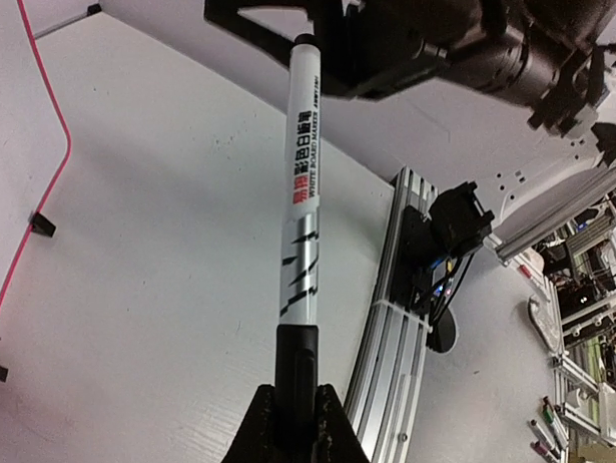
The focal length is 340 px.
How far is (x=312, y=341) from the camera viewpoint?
83 mm

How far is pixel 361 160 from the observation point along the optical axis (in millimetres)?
634

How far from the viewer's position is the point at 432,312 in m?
0.49

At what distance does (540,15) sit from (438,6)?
10.0 centimetres

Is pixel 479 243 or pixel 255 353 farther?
pixel 479 243

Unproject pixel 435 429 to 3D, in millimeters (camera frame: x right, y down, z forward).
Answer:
(171, 265, 384)

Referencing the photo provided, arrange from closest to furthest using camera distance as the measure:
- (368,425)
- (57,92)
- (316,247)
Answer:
(316,247) → (368,425) → (57,92)

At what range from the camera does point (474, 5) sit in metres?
0.09

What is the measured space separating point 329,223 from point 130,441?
377mm

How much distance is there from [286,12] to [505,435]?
785mm

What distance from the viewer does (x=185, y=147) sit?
0.44 metres

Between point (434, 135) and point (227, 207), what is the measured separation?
0.39m

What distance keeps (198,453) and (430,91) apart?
595mm

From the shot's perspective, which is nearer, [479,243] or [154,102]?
[479,243]

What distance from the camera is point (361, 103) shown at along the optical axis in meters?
0.57

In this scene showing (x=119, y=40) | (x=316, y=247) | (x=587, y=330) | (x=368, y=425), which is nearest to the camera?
(x=316, y=247)

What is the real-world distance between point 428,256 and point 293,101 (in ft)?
1.43

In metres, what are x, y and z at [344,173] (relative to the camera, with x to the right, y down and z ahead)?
(0.062, -0.098, 0.575)

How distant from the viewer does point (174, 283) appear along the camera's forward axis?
34.1 cm

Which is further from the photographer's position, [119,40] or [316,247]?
[119,40]

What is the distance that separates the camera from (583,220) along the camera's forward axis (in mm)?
3036

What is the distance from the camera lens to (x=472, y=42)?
10.4 centimetres

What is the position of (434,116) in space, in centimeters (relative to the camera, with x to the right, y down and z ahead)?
(22.2, -19.9, 54.7)
